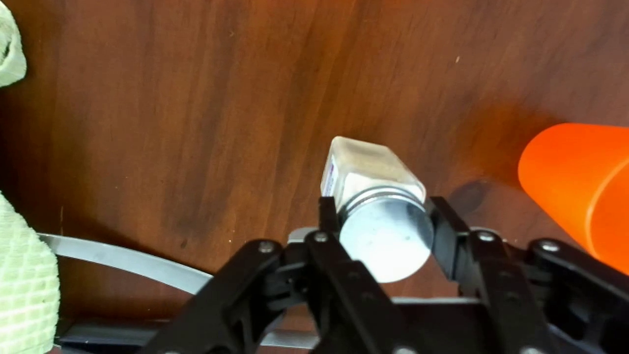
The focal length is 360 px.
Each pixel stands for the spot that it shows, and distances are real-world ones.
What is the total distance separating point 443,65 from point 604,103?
0.117 meters

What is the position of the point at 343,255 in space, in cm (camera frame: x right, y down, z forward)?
(0.8, 2.4, 11.1)

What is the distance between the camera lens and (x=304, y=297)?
12.2 cm

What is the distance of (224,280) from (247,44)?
0.551 ft

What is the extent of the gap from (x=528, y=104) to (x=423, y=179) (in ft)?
0.280

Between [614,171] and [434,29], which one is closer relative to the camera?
[614,171]

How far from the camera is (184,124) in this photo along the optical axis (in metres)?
0.241

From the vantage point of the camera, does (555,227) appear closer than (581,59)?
No

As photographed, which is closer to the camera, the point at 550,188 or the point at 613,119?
the point at 550,188

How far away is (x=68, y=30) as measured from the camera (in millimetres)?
219

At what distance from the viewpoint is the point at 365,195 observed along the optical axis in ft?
0.514

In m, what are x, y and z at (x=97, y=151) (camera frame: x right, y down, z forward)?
(-0.149, -0.019, 0.246)

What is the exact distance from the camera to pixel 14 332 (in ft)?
0.755

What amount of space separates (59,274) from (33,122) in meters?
0.120

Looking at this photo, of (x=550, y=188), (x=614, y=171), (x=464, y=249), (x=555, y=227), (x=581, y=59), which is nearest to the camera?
(x=464, y=249)

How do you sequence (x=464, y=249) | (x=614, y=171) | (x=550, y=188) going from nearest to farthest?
(x=464, y=249), (x=614, y=171), (x=550, y=188)

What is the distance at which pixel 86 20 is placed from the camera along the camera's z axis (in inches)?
8.57

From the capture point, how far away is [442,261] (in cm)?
15.2

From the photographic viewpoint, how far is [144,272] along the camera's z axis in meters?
0.272

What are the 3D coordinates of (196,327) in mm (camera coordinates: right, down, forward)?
(-28, 35, 85)

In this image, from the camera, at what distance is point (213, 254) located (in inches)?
10.91

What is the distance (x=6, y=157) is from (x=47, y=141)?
0.104 feet
